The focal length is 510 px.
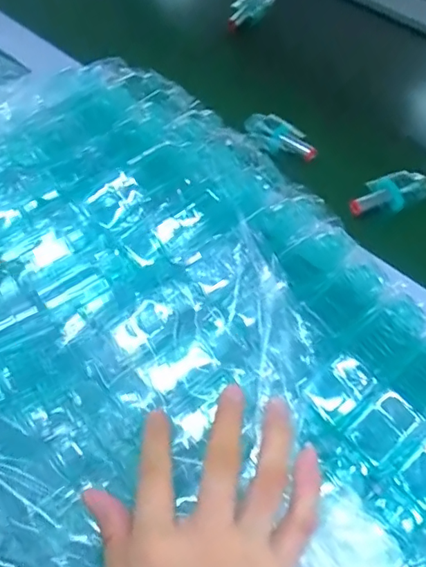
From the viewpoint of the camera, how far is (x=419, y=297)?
0.392m

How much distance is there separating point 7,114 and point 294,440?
0.326 meters

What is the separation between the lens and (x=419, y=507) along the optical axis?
1.005ft

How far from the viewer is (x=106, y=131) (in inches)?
17.44

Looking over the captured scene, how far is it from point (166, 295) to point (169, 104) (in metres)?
0.216

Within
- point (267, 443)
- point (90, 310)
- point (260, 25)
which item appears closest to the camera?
point (267, 443)

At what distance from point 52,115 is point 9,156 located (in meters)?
0.060

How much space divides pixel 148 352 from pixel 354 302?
15.6cm

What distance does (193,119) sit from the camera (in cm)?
47.8

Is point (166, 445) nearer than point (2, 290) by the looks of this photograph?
Yes

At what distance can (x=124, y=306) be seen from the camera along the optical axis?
1.199 feet

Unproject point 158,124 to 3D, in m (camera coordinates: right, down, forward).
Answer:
(-0.047, -0.139, 0.444)

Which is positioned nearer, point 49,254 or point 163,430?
point 163,430

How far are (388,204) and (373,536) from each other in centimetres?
28.1

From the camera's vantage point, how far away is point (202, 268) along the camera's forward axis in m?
0.386

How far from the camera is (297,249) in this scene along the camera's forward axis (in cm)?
39.9

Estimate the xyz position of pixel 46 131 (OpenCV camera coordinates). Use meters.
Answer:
(-0.144, -0.132, 0.444)

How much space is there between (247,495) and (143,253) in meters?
0.185

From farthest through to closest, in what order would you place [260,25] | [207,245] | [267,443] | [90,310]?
[260,25] → [207,245] → [90,310] → [267,443]

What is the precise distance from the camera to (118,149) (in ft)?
1.410

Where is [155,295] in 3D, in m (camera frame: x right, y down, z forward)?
(-0.042, 0.009, 0.379)

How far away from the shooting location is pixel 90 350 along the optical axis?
34.2 cm

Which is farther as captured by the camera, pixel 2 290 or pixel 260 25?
pixel 260 25
